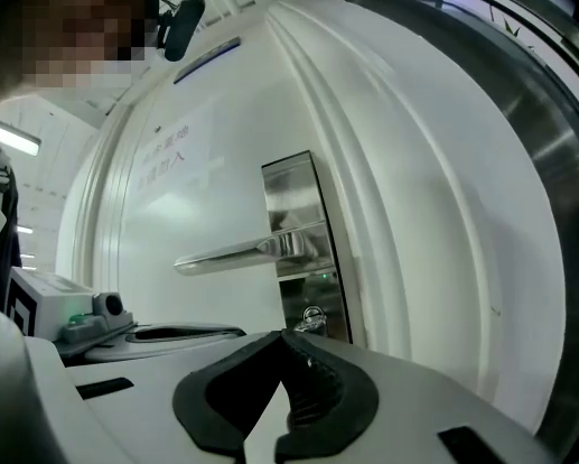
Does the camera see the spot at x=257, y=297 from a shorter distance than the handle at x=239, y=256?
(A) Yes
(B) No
(B) No
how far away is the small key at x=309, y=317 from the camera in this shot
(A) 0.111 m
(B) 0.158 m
(B) 0.158 m
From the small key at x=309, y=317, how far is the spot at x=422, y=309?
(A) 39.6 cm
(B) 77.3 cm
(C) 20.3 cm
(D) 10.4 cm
(D) 10.4 cm
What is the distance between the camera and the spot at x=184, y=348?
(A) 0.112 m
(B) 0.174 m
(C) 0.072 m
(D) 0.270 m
(C) 0.072 m
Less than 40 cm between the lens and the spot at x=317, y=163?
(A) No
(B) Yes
(B) Yes
